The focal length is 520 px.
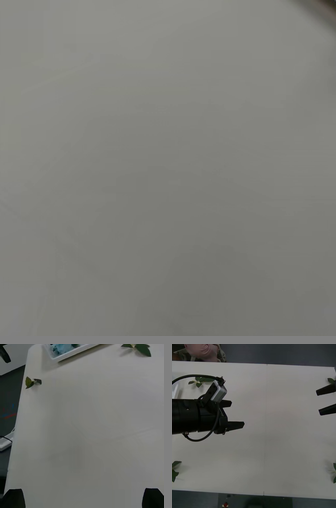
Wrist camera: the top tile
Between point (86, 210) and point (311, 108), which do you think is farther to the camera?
point (311, 108)

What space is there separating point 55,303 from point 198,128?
205mm

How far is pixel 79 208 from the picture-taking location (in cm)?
40.9

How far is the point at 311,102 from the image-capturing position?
540 millimetres

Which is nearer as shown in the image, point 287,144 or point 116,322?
point 116,322

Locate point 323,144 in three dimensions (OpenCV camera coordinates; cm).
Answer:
(15.4, -2.4, 51.1)

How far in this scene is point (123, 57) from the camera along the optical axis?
1.666 feet

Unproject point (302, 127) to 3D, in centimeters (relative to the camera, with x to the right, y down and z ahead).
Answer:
(13.4, -4.1, 51.6)

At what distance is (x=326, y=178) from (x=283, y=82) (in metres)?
0.119

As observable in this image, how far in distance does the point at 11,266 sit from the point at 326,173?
295mm

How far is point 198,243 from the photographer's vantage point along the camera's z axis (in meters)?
0.418

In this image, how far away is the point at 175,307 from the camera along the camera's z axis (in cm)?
38.5

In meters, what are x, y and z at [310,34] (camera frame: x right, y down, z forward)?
(0.168, -0.157, 0.601)

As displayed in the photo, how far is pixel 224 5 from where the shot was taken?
1.940 ft

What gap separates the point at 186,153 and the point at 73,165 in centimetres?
10.2

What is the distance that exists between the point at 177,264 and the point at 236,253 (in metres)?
0.051

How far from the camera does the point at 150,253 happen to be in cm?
40.3

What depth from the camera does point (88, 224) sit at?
403mm

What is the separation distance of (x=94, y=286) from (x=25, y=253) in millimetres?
55

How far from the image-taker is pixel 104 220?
40.8 cm
